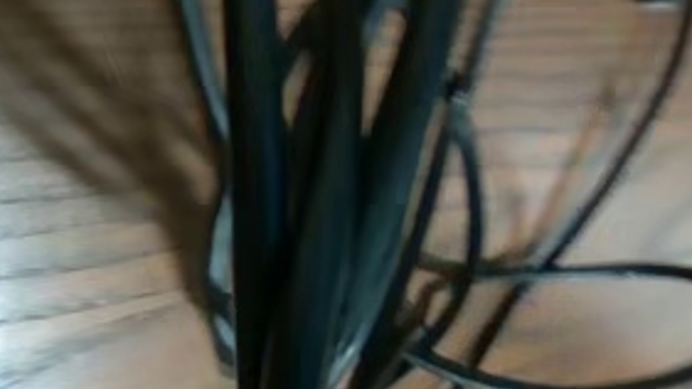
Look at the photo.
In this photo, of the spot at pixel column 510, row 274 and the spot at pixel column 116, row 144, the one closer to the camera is the spot at pixel column 116, row 144.
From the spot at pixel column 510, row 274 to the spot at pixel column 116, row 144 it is 0.158 metres.
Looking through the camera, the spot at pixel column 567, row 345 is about 0.322 metres away.
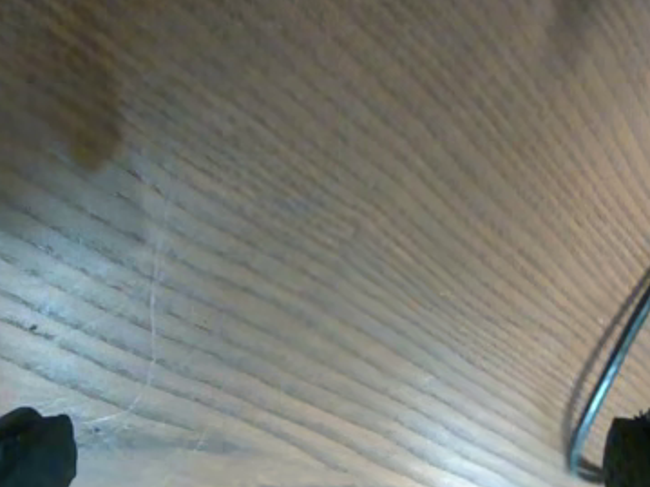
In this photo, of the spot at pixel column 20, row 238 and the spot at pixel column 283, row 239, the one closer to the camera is the spot at pixel column 20, row 238.
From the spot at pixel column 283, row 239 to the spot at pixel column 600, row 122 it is 0.089 metres.
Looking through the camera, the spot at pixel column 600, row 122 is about 0.153 metres away.
